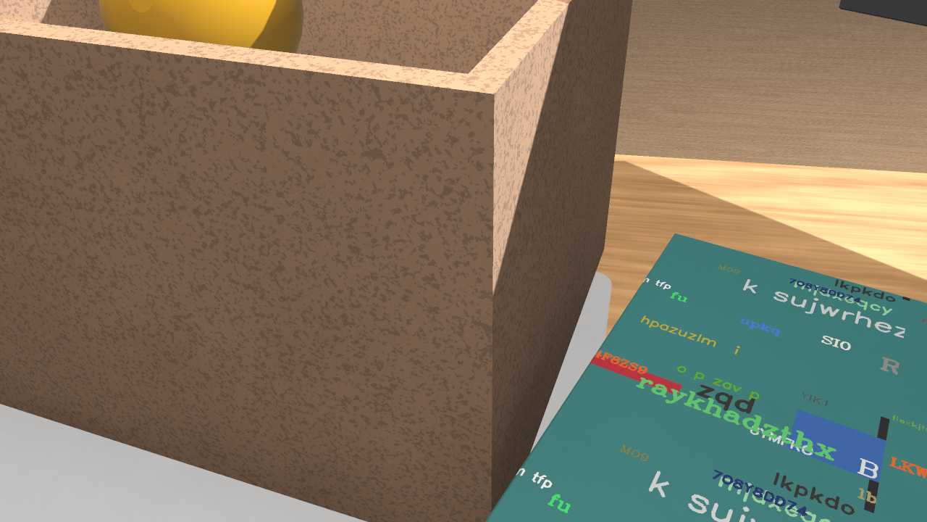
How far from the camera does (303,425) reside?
0.244 m

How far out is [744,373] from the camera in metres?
0.248

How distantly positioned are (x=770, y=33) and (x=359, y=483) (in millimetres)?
2862

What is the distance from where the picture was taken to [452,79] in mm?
159

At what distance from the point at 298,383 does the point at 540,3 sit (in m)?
0.137

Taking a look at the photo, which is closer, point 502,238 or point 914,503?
point 502,238

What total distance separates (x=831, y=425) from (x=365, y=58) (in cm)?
27.3

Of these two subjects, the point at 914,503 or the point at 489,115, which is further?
the point at 914,503

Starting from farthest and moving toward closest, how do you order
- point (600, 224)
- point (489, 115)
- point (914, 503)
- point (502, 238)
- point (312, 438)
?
point (600, 224) → point (312, 438) → point (914, 503) → point (502, 238) → point (489, 115)

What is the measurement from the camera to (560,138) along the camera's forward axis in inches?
8.99

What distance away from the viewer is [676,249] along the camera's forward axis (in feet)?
1.013

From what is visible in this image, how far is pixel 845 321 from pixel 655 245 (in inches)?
5.66

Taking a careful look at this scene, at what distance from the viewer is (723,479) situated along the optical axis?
213mm

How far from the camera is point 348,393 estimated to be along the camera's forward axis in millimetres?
226

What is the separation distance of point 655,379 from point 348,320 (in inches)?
4.26

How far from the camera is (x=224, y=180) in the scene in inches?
7.60

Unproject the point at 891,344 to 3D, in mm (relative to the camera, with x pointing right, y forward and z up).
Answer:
(152, 258, -30)

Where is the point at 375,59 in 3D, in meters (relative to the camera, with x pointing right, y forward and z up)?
(-0.046, 0.376, 0.104)

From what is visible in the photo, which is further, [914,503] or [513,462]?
[513,462]

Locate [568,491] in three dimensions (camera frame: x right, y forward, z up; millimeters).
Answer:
(30, 210, -67)

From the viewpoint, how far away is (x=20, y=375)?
11.58 inches

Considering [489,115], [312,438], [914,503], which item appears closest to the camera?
[489,115]

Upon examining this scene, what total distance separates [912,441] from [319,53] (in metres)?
0.316
